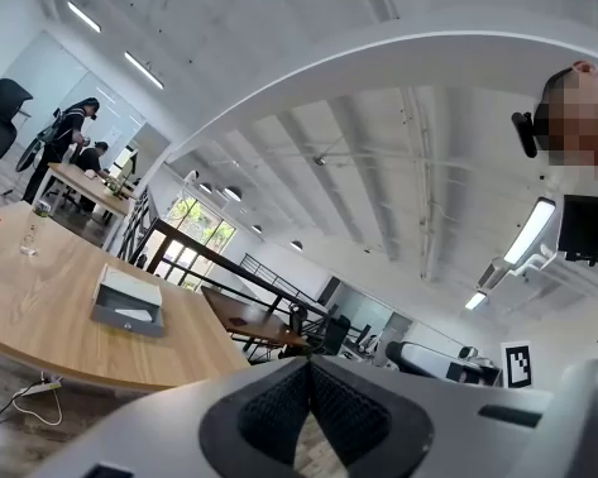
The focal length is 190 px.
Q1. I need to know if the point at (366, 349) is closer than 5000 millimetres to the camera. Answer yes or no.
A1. yes

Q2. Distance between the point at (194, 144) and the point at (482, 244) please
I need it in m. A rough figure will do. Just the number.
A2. 5.56

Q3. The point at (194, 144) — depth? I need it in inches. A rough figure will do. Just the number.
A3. 123

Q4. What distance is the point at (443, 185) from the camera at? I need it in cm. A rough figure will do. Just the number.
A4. 233

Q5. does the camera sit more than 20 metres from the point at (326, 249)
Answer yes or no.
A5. no

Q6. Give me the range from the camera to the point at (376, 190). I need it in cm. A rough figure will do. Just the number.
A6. 381

